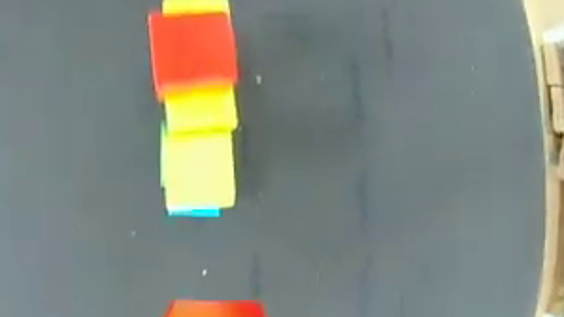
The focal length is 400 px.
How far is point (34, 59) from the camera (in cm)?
24.1
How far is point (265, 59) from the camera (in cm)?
26.0
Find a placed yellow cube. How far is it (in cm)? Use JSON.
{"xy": [197, 110], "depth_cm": 16.4}
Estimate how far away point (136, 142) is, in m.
0.25
